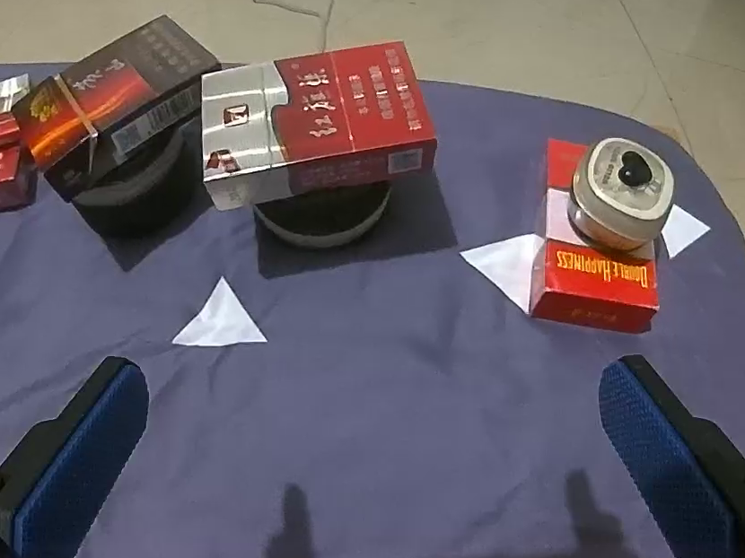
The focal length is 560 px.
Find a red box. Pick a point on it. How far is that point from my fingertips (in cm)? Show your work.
Where the fingertips would meet: at (374, 356), depth ≈ 12.9 cm
Red box: at (343, 117), depth ≈ 20.9 cm
Forward = object depth − fingertip depth = 20.9 − 12.9 = 8.0 cm
Right of the fingertips ≈ -1.1 cm
Down from the fingertips ≈ -7.0 cm
Distance = √(forward² + right² + down²) = √(8.0² + (-1.1)² + (-7.0)²) = 10.7 cm
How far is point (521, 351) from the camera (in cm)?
23.5
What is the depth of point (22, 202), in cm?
27.0
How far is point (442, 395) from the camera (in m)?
0.223
